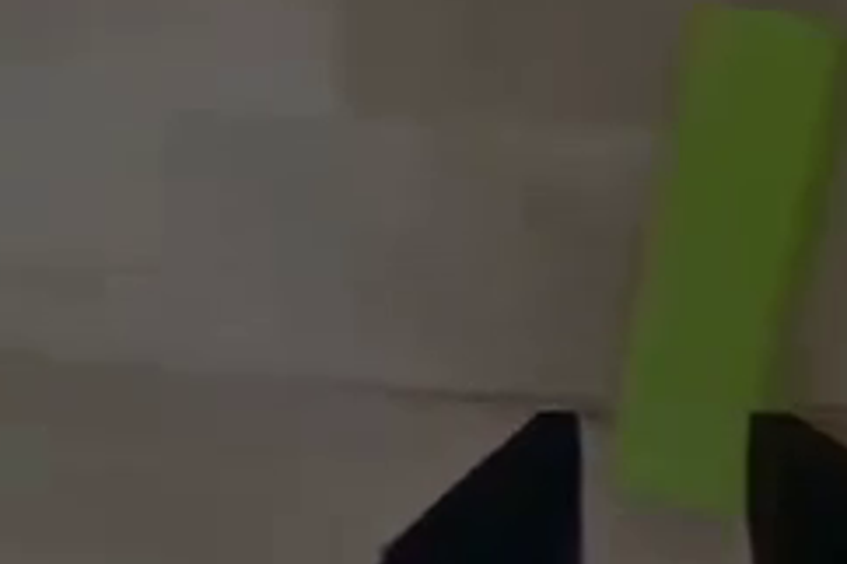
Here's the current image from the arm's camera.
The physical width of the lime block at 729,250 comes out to 2.5 cm.
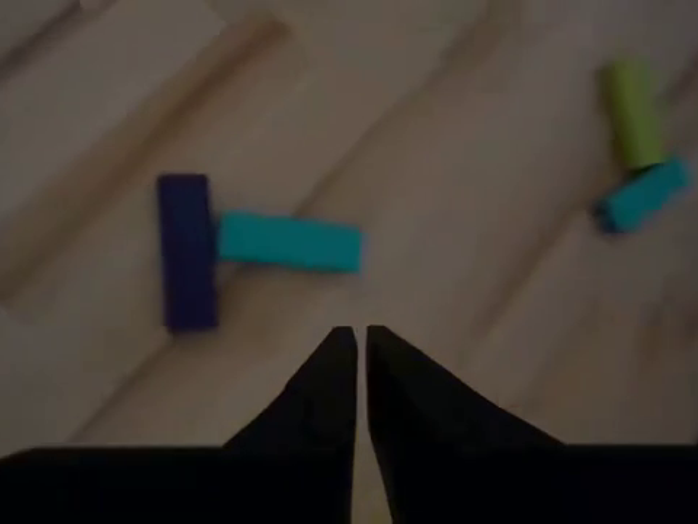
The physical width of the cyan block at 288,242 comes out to 2.5 cm.
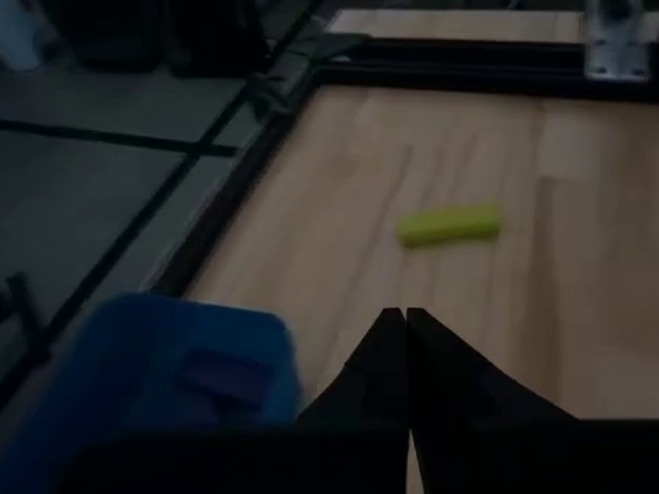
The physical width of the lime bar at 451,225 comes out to 2.7 cm.
